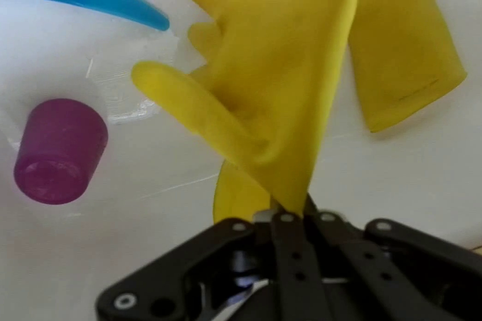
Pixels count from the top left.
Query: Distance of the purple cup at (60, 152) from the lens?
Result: 27.6 cm from the camera.
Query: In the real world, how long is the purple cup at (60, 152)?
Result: I'd say 10.2 cm.
